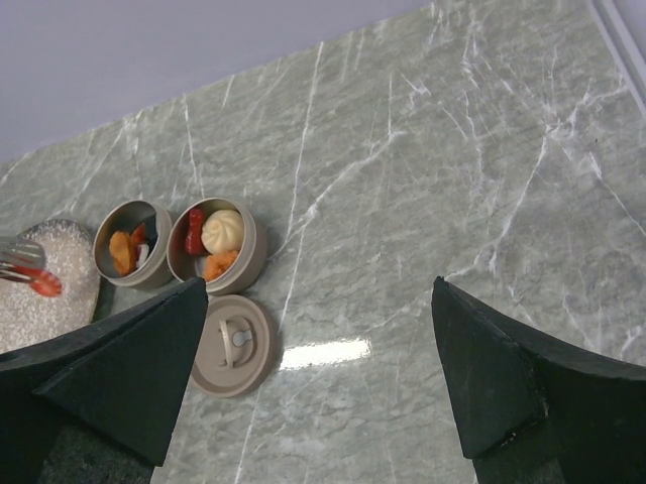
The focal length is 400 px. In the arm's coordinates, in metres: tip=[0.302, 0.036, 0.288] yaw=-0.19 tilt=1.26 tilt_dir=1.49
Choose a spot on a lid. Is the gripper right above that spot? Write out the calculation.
Lid: pixel (236, 350)
Where the gripper would land: (423, 353)
Error right in the picture ~ -0.203 m
Error up in the picture ~ 0.007 m
Picture right, in the arm's axes = (cos(yaw), sin(yaw)) = (cos(-0.19), sin(-0.19)) = (0.982, -0.189)
Picture up, in the arm's axes = (-sin(yaw), cos(yaw)) = (0.189, 0.982)
Move = error right * picture right + error up * picture up = -0.203 * (0.982, -0.189) + 0.007 * (0.189, 0.982) = (-0.198, 0.045) m
New position = tip + move = (0.302, 0.036) + (-0.198, 0.045) = (0.104, 0.081) m
Distance to move = sqrt((-0.198)**2 + 0.045**2) = 0.203 m
Lined up (within 0.02 m)? 0.203 >= 0.02, so no
